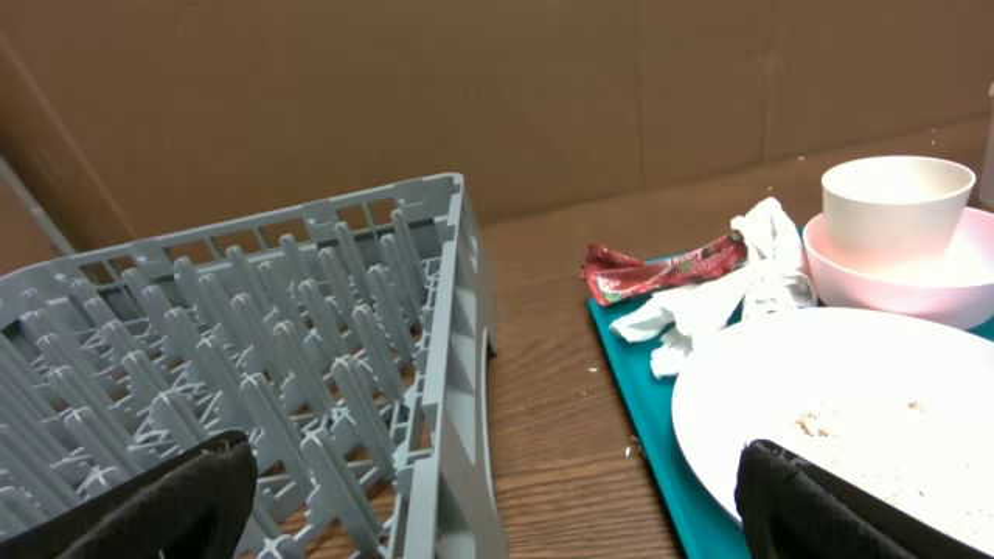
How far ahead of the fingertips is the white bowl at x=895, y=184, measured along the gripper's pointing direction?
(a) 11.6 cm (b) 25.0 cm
b
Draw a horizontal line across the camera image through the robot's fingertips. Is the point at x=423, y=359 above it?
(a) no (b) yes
b
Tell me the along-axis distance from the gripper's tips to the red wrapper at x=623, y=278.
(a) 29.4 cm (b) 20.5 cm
a
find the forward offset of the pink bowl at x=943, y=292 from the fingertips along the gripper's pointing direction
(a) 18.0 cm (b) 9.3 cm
a
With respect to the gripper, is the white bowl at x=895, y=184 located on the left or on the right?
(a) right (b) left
a
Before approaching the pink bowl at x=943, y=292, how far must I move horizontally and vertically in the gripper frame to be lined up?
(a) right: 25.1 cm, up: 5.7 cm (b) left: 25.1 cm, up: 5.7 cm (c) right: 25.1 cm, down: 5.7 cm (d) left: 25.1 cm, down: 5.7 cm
c
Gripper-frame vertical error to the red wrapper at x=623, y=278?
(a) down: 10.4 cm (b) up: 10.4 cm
a
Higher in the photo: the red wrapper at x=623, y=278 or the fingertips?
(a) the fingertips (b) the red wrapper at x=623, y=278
b
